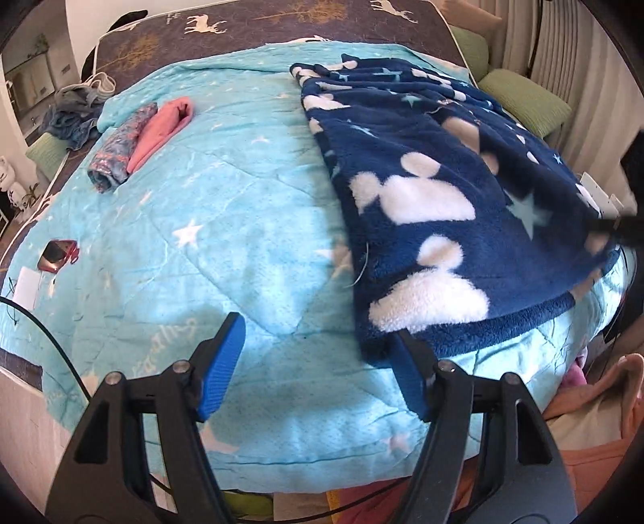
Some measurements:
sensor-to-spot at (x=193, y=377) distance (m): 0.069
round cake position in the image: not found
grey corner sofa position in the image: no grey corner sofa visible
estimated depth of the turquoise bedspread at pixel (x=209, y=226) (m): 0.168
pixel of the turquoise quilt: (x=241, y=242)
